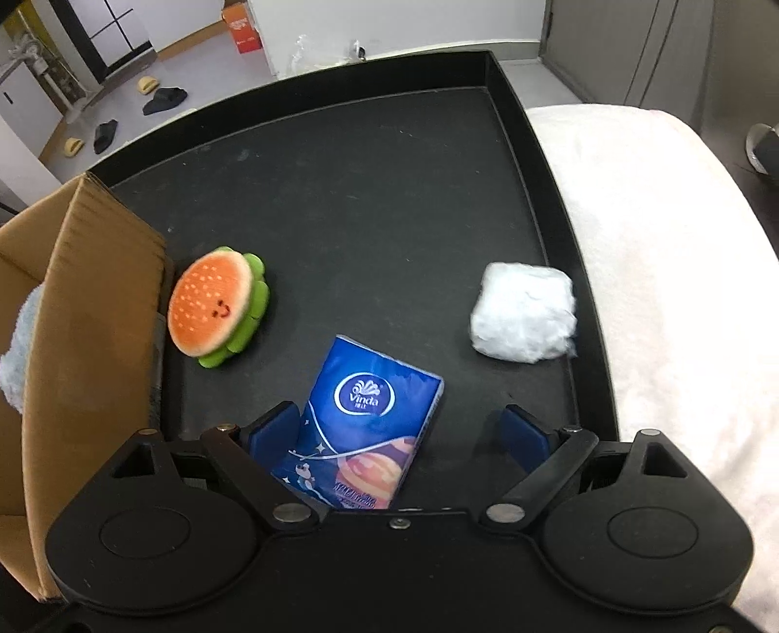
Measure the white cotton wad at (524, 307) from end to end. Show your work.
Actual size ≈ 4.3 cm
Edge pixels: (519, 361), (529, 265)
Apparent size = √((529 - 519)² + (361 - 265)²) = 97 px
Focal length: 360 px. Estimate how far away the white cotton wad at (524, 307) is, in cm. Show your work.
Distance = focal length · actual size / apparent size = 360 · 4.3 / 97 = 16.0 cm
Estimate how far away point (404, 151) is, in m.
0.214
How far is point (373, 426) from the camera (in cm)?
13.8
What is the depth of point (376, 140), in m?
0.220
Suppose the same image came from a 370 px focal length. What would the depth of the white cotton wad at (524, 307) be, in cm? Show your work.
Distance = focal length · actual size / apparent size = 370 · 4.3 / 97 = 16.4 cm
